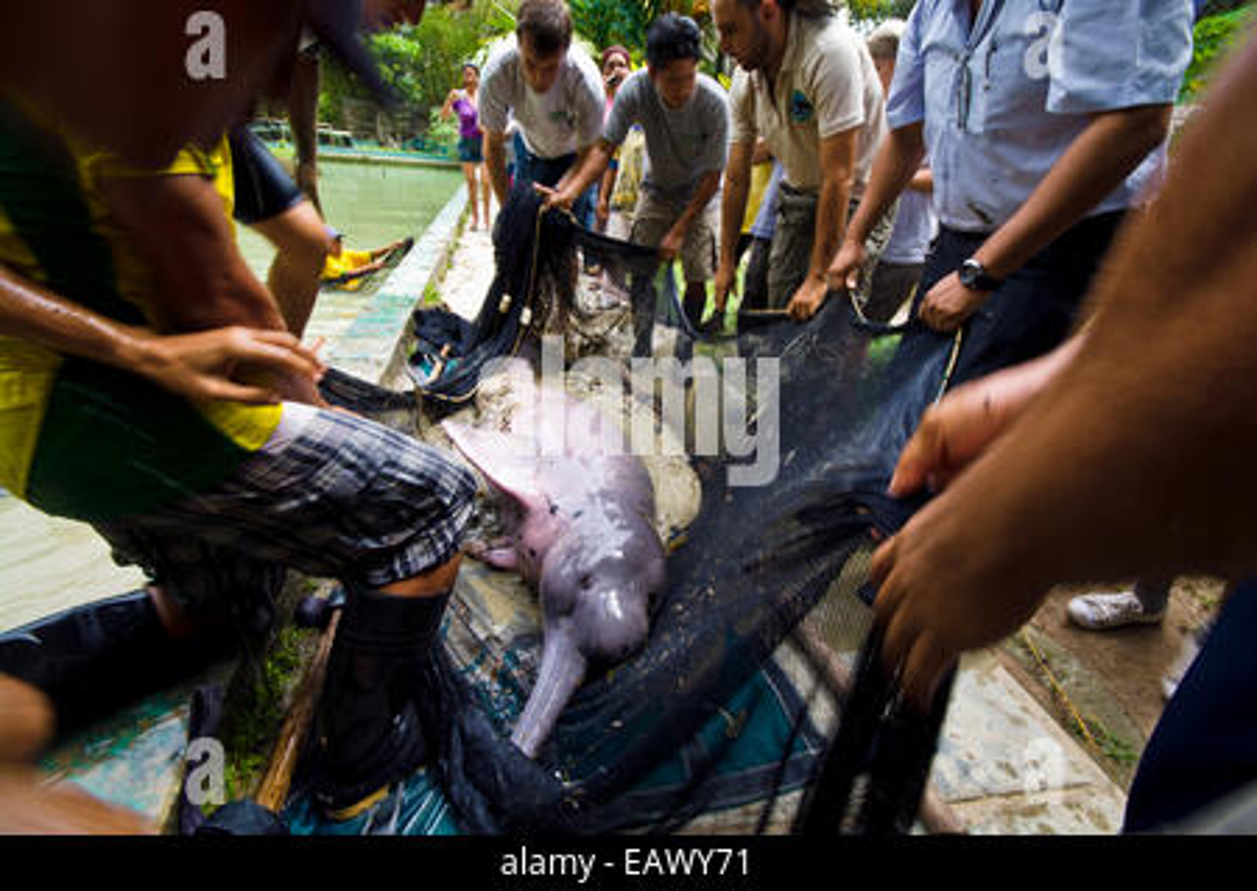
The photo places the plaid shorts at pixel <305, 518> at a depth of 37.7 inches.
